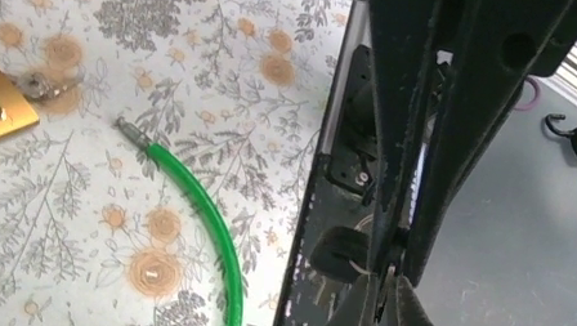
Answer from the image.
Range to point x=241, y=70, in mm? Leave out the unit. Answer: 596
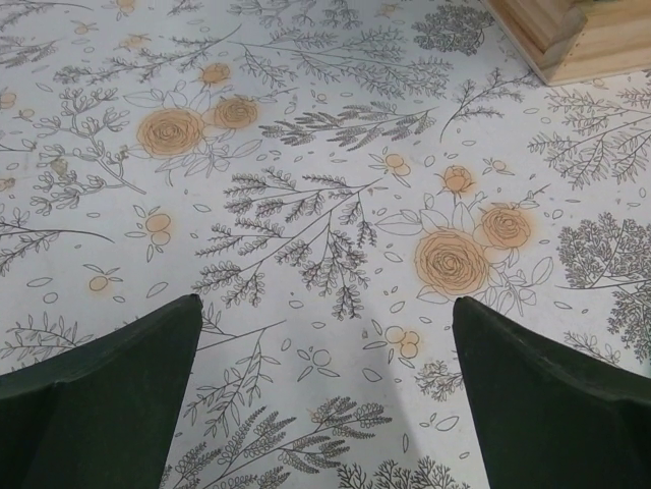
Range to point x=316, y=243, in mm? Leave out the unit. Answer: 232
